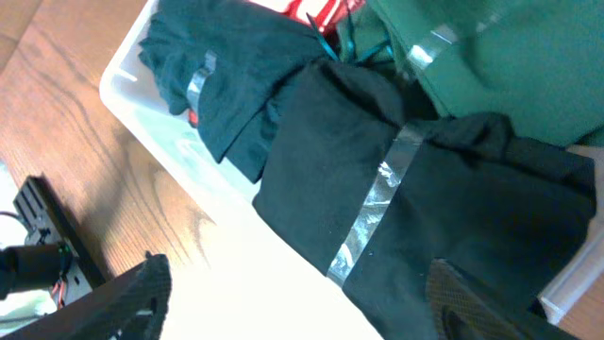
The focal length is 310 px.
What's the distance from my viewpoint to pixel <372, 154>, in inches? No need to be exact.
7 inches
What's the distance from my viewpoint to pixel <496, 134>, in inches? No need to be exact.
6 inches
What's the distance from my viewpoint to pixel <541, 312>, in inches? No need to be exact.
5 inches
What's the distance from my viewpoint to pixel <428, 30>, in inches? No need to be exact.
7 inches
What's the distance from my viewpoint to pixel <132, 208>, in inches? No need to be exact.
18 inches
